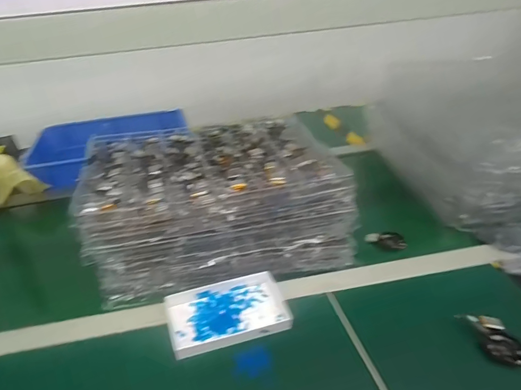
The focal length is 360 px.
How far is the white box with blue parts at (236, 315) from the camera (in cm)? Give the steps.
Edges: (168, 329), (284, 297)
Physical span ≈ 19.0 cm
Apparent span = √((284 - 168)² + (329 - 297)²) = 120 px
Distance = focal length · physical span / apparent span = 360 · 19.0 / 120 = 57.0 cm
